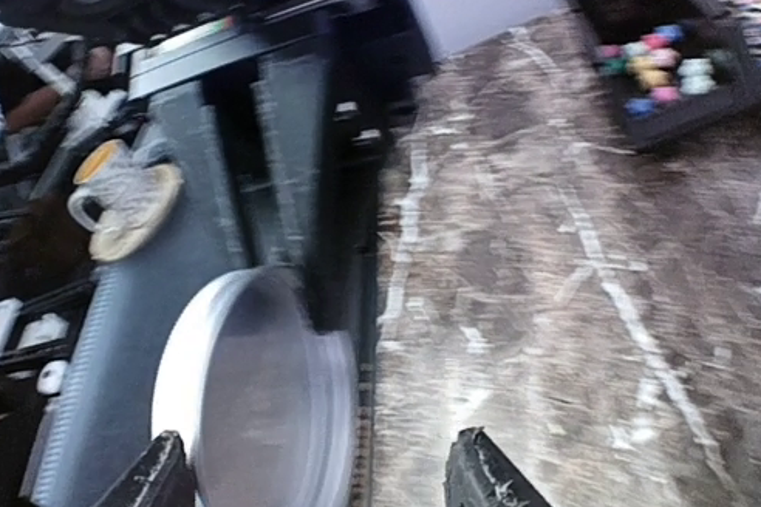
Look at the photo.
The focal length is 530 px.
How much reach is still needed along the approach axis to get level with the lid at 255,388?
Looks like 1.3 in.
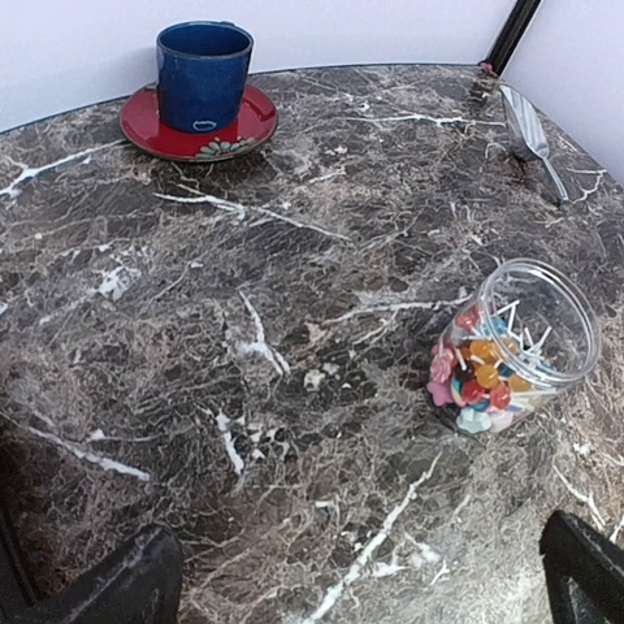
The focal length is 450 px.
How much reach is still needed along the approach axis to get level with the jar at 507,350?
Looks like 5.8 in.
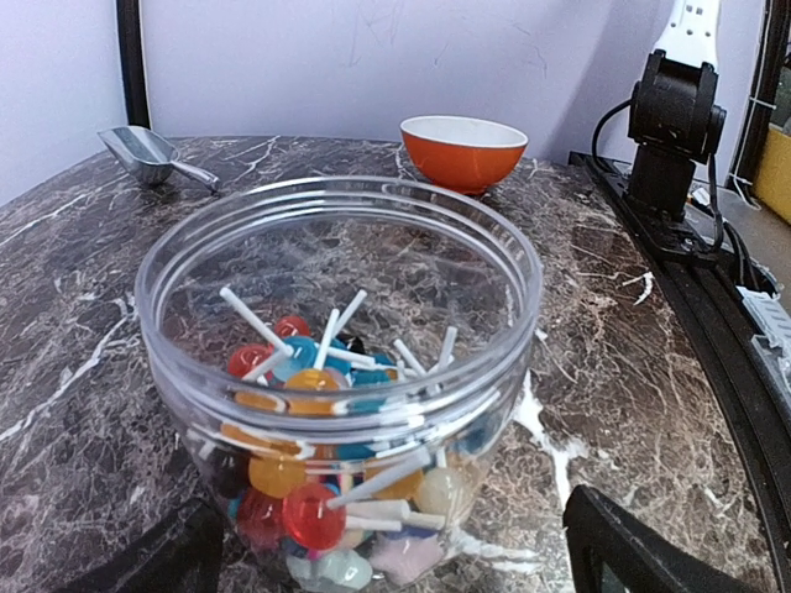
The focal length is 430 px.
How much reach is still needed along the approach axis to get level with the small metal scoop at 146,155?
Looks like 13.0 in.
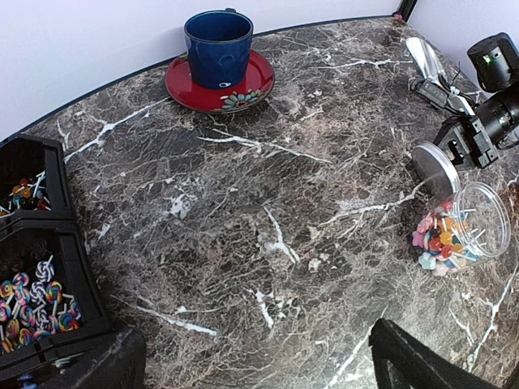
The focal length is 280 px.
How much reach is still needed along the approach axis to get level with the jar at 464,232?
Looks like 4.8 in.
